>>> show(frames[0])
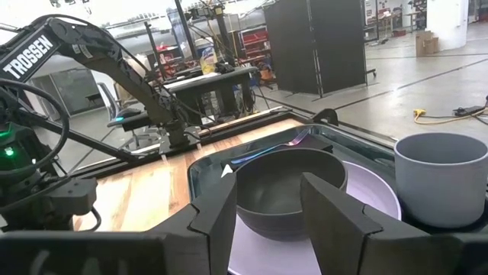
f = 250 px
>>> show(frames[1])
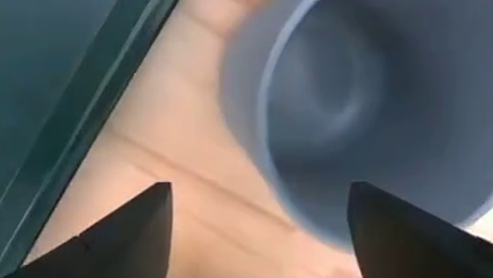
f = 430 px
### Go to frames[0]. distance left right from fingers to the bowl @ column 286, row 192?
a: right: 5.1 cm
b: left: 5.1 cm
a: right: 5.1 cm

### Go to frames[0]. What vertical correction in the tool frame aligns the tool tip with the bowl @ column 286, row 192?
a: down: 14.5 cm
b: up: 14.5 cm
a: down: 14.5 cm

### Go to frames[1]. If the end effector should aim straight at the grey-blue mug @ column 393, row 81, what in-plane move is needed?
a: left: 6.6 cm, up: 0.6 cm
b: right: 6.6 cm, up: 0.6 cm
b: right: 6.6 cm, up: 0.6 cm

